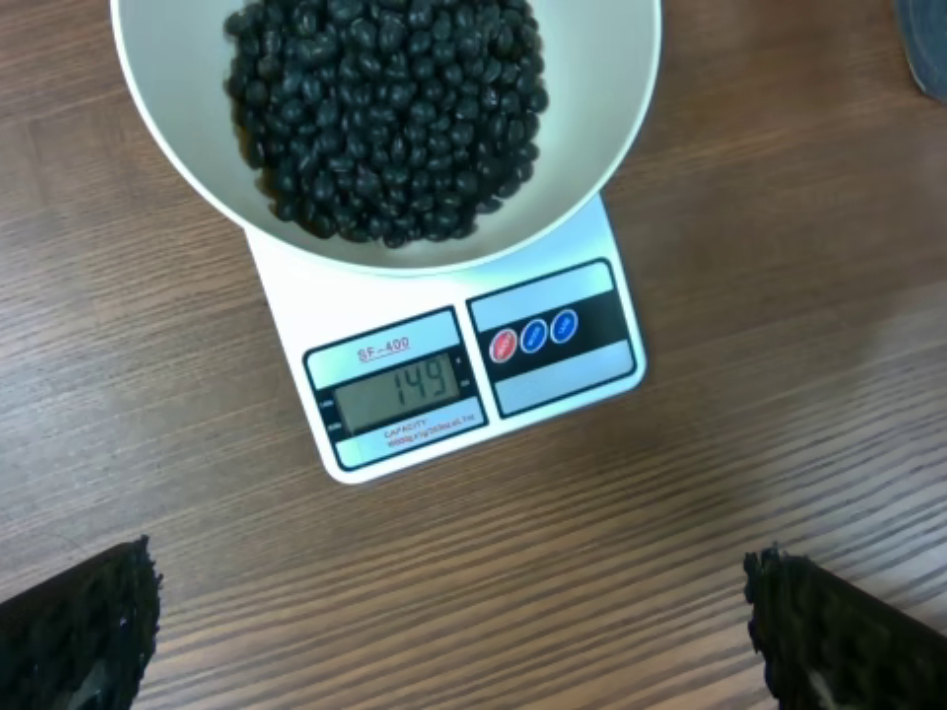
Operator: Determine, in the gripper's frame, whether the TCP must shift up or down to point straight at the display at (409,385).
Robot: In the gripper's own frame, the vertical direction toward the display at (409,385) is down.
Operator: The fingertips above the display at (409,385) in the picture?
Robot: No.
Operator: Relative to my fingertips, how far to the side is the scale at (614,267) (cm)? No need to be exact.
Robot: About 7 centimetres right.
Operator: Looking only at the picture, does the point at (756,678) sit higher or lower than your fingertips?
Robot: The point at (756,678) is lower in the picture.
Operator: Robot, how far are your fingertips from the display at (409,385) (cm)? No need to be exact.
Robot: The display at (409,385) is 19 centimetres away.
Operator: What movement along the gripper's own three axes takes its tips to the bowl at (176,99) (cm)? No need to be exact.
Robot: Go 9 centimetres left, 6 centimetres up and 15 centimetres forward.
